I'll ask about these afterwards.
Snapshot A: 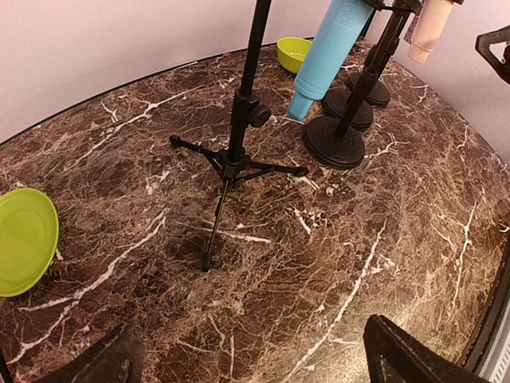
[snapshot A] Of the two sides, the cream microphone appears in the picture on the right.
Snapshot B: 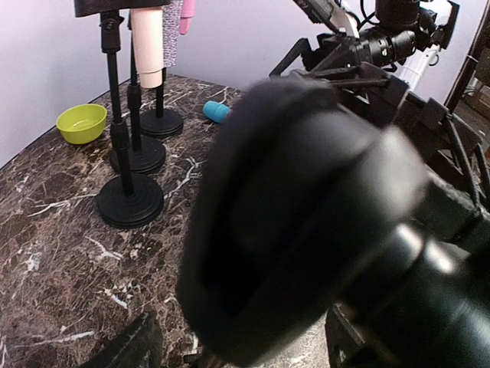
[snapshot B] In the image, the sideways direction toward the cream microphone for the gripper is left.
